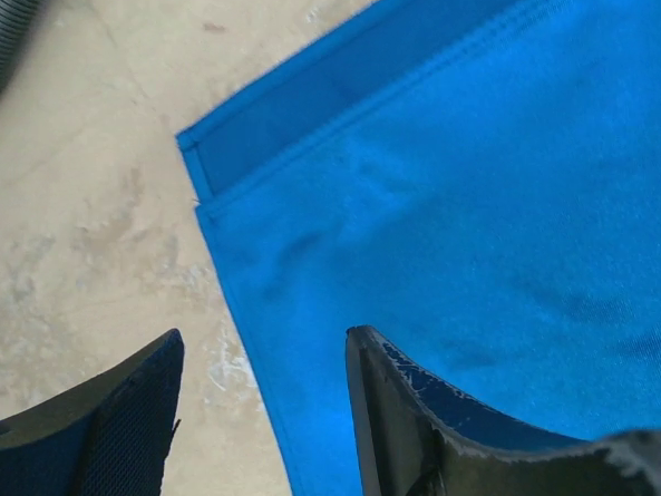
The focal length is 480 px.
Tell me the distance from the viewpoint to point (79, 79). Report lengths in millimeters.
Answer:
261 millimeters
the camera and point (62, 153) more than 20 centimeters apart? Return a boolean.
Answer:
true
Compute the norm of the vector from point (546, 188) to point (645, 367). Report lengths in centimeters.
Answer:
7.0 centimeters
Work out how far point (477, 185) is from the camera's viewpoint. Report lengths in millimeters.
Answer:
188 millimeters
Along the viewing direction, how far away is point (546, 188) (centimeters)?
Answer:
17.9 centimeters
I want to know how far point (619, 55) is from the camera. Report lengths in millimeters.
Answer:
167 millimeters
